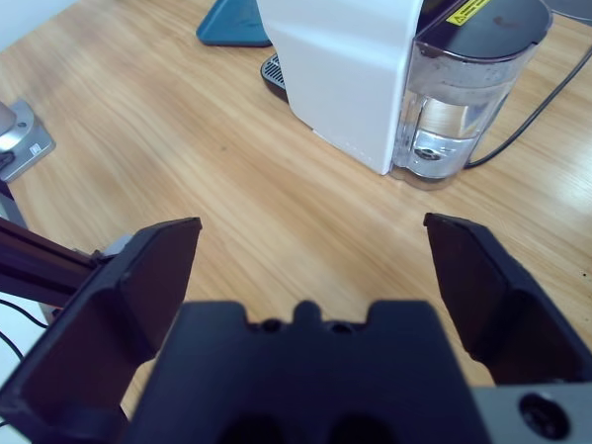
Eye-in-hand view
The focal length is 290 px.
lens-to-coffee machine at pixel [342, 52] distance: 10.7 in
lens-to-spot at [159, 142] distance: 18.2 in
lens-to-spot at [22, 207] distance: 17.8 in
lens-to-spot at [578, 327] distance: 9.8 in
